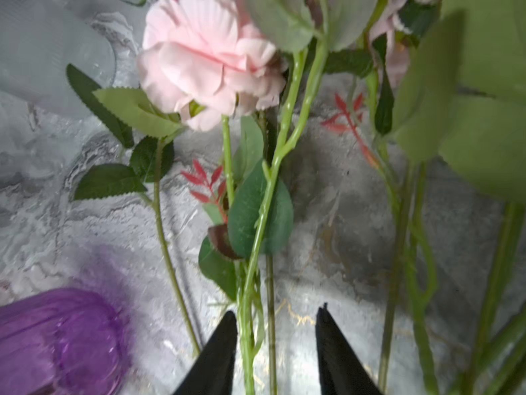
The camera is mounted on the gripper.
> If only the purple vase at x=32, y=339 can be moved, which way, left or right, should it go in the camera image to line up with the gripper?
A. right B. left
A
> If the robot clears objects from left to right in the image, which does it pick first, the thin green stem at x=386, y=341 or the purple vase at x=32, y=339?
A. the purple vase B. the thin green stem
A
